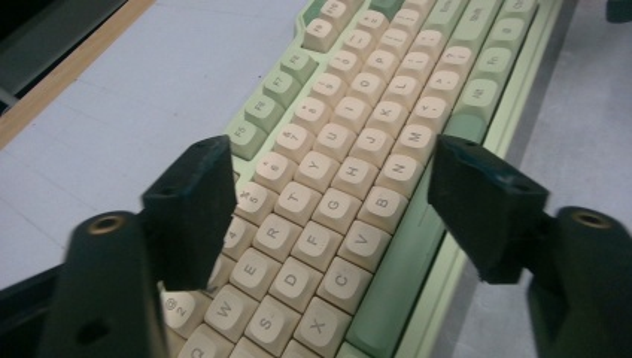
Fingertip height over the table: 7.2 cm
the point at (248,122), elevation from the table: 3.9 cm
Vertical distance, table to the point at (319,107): 3.4 cm
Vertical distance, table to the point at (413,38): 2.8 cm
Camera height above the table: 16.0 cm
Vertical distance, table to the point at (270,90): 3.9 cm
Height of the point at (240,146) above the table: 3.6 cm
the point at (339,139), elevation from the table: 3.1 cm
